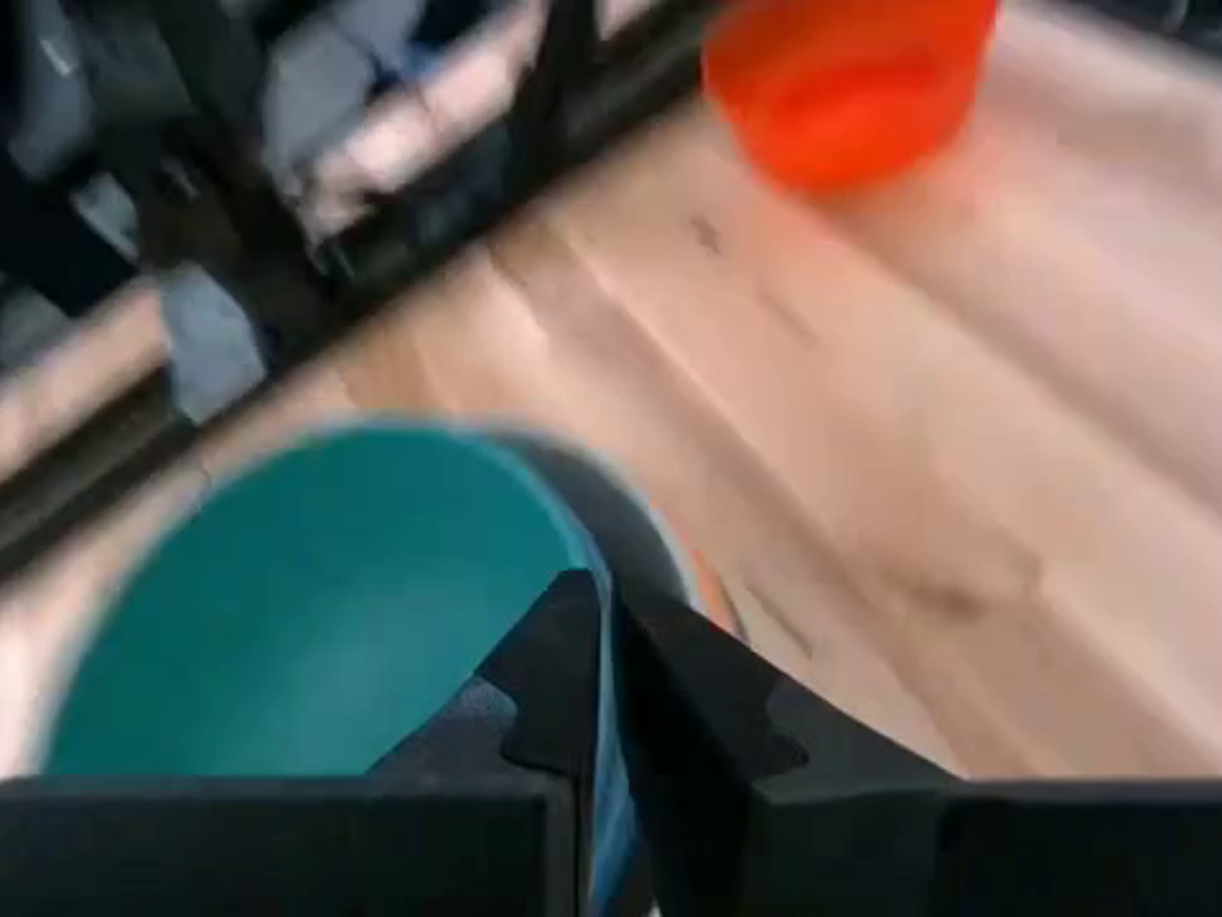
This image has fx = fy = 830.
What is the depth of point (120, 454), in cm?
45.4
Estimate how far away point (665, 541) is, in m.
0.188
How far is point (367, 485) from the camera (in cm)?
22.9
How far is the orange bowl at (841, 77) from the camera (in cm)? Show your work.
Actual span ≈ 10.7 cm
Edges: (711, 95), (973, 95)
Apparent span = 973 - 711 = 262 px
Distance = focal length * actual span / apparent span = 830 * 10.7 / 262 = 33.9 cm
